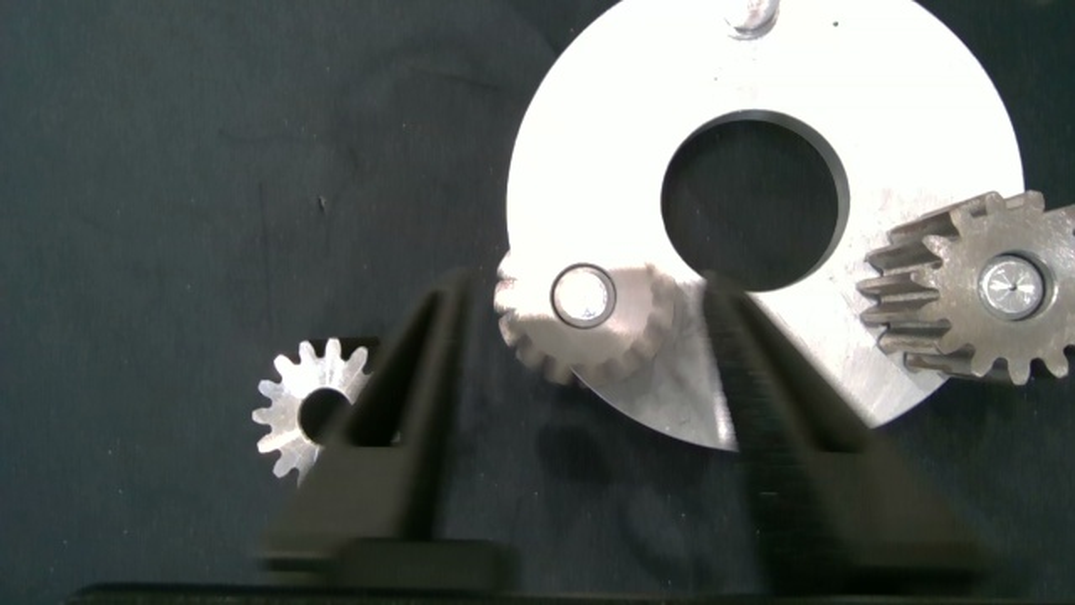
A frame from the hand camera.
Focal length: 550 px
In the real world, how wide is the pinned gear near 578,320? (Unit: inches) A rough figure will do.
1
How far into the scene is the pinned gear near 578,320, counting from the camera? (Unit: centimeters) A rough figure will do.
12
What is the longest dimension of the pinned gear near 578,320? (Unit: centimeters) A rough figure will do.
4
